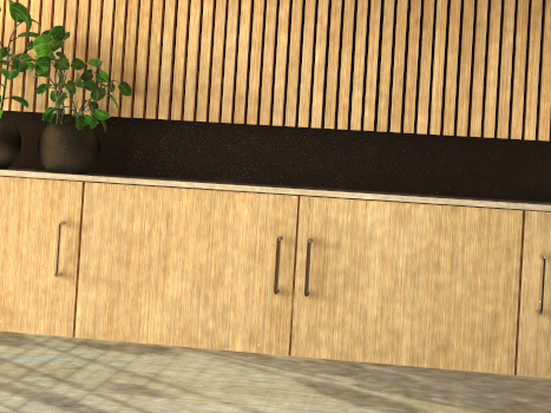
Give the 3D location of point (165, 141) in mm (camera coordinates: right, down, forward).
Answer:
(-708, -423, 6716)

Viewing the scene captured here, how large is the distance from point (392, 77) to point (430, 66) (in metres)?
0.31

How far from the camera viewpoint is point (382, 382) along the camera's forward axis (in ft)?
7.72

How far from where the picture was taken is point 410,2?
6.53 m

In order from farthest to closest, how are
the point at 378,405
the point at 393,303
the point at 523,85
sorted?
the point at 523,85, the point at 393,303, the point at 378,405

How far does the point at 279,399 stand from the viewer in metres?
2.12

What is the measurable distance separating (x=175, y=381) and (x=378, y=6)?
451 cm

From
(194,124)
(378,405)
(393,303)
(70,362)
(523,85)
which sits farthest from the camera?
(194,124)

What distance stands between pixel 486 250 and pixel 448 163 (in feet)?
3.12

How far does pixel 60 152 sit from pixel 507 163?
272 cm

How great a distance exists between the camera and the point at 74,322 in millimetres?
6019

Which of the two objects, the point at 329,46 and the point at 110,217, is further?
the point at 329,46

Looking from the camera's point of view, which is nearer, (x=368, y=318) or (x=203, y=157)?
(x=368, y=318)

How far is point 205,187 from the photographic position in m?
5.87

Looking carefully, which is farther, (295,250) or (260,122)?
(260,122)

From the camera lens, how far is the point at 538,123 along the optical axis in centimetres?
632

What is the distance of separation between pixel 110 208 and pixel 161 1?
1.42 m

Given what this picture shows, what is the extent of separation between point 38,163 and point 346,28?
219 cm

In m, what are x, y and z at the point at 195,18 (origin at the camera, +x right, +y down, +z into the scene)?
(-0.50, -1.18, 6.47)

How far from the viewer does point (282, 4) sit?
21.0 feet

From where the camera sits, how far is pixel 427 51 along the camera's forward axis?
20.8 ft

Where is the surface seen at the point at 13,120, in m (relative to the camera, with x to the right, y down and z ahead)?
(-1.72, -0.56, 6.82)

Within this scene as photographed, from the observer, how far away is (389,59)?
20.8ft
